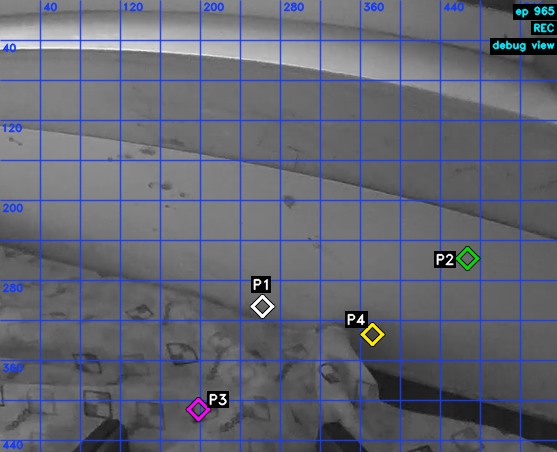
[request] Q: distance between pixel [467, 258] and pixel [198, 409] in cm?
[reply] 9.5 centimetres
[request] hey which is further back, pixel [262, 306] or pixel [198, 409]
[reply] Pixel [262, 306]
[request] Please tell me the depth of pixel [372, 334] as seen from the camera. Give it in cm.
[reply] 18.5 centimetres
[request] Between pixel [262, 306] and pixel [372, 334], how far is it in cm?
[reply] 4.1 centimetres
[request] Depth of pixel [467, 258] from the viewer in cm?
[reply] 16.3 centimetres
